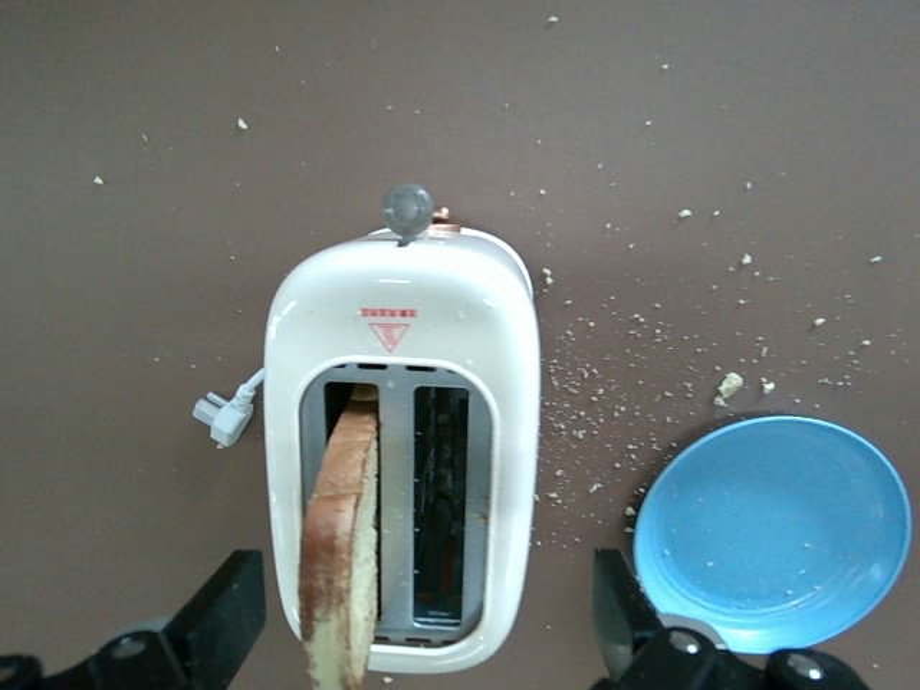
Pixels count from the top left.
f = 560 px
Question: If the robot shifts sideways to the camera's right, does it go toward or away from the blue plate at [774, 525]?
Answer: toward

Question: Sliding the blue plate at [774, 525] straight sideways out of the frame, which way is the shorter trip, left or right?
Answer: right

